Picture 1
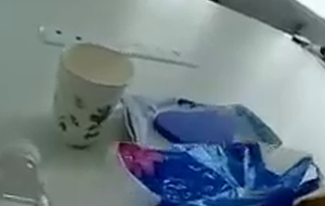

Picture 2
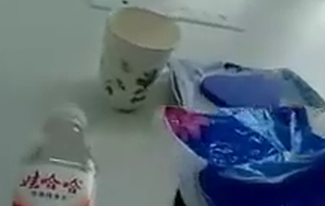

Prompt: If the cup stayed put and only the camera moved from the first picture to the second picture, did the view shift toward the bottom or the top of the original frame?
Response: the bottom

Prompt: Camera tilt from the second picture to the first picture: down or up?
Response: up

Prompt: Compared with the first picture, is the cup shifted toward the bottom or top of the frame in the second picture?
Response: top

